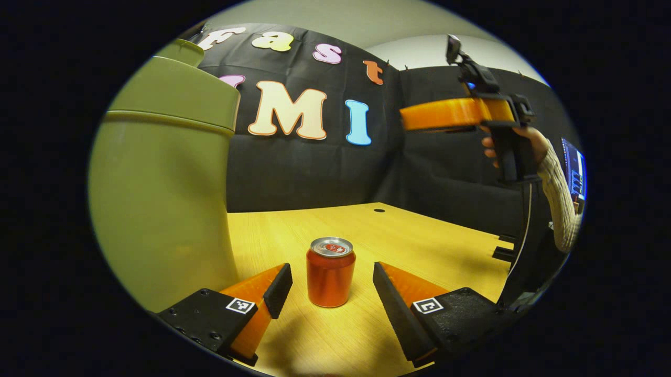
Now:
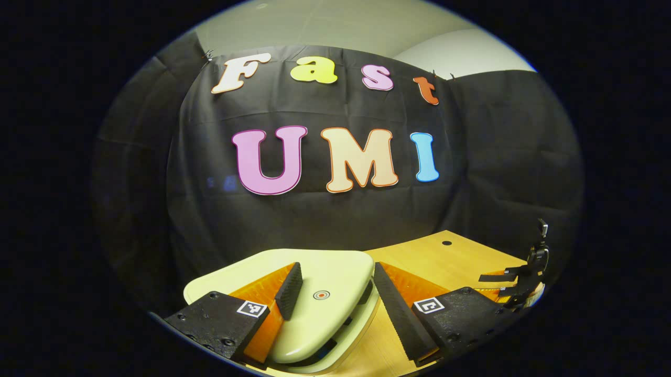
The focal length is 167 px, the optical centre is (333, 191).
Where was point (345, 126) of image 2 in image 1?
[282, 82]
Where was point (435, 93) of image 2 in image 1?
[382, 76]
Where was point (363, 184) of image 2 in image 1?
[287, 132]
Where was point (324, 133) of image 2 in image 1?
[259, 83]
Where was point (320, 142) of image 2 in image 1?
[254, 90]
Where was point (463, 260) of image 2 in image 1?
[400, 222]
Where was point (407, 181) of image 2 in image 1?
[336, 140]
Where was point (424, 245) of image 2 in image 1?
[353, 211]
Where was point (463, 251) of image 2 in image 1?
[398, 216]
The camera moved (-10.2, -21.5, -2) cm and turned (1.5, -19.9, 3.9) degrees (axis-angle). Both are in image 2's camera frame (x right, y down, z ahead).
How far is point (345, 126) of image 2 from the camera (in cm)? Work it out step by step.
In image 1: (282, 82)
Lens distortion: too large to triangulate
Depth by eye ≈ 66.2 cm
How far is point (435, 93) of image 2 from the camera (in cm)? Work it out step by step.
In image 1: (382, 76)
Lens distortion: too large to triangulate
Depth by eye ≈ 77.9 cm
